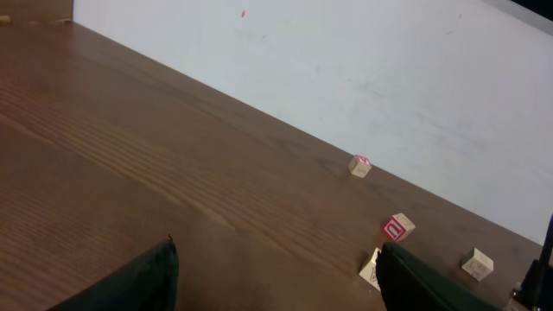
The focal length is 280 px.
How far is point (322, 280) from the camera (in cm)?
30.7
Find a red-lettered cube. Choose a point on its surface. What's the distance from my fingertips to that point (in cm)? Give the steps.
Where the fingertips would meet: at (275, 255), depth ≈ 9.5 cm
Red-lettered cube: at (398, 227), depth ≈ 41.4 cm
Forward = object depth − fingertip depth = 41.4 − 9.5 = 31.9 cm
Right of the fingertips ≈ 17.9 cm
Down from the fingertips ≈ 7.2 cm
Straight-line distance = √(forward² + right² + down²) = √(31.9² + 17.9² + 7.2²) = 37.3 cm
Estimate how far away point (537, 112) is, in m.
0.52
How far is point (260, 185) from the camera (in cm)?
39.7
